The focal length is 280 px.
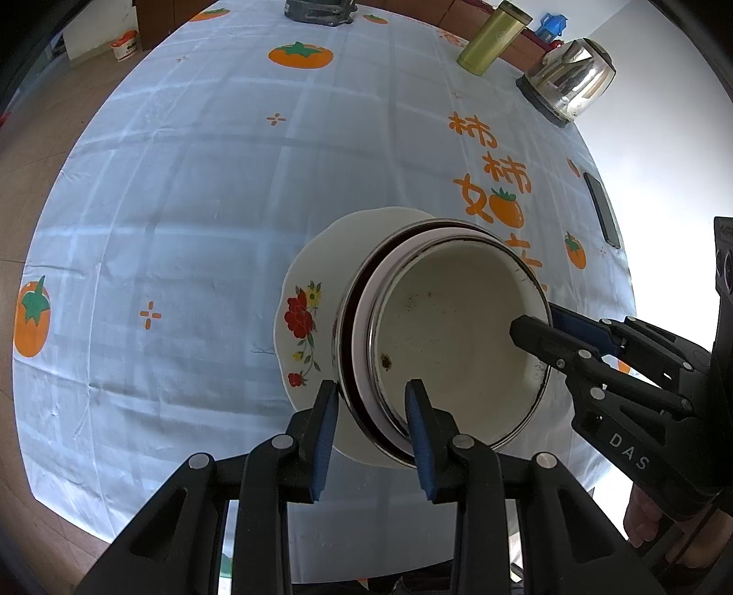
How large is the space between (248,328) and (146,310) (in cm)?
8.8

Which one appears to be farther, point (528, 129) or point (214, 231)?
point (528, 129)

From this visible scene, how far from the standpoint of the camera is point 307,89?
24.0 centimetres

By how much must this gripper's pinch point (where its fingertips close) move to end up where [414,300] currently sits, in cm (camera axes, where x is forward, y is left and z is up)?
(3.3, -2.7, 4.3)

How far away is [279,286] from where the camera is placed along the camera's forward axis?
200 millimetres

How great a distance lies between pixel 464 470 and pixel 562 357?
8.0 cm

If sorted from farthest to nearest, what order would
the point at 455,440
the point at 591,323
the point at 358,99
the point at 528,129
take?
the point at 528,129 > the point at 358,99 > the point at 591,323 > the point at 455,440

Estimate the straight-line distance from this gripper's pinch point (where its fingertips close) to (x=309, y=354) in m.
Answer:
0.051

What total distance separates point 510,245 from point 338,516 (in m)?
0.314

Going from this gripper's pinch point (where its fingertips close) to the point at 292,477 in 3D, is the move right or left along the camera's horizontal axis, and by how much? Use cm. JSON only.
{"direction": "left", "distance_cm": 2.1}

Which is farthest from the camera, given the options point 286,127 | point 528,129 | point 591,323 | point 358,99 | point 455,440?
point 528,129

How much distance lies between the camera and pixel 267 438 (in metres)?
0.179

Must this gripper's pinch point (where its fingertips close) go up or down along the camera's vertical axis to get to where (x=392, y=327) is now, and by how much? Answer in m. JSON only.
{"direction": "up", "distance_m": 0.028}

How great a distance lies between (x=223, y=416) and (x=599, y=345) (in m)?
0.246

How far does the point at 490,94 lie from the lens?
351mm

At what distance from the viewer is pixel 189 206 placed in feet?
0.614

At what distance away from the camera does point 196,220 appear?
18.8 cm

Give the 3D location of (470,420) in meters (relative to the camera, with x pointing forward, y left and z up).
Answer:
(0.144, -0.057, -0.060)

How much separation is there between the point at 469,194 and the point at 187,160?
289 millimetres

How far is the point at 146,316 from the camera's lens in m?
0.165

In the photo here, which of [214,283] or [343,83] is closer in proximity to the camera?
[214,283]

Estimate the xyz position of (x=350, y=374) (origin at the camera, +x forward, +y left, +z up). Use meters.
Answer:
(0.109, 0.007, -0.023)

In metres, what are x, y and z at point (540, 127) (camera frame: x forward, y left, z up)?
(0.383, -0.334, 0.368)

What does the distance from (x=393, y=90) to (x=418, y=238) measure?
29.6 cm

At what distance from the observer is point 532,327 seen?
13.0 cm

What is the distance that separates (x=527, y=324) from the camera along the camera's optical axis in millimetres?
132

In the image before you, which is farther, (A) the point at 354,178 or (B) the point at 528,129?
(B) the point at 528,129
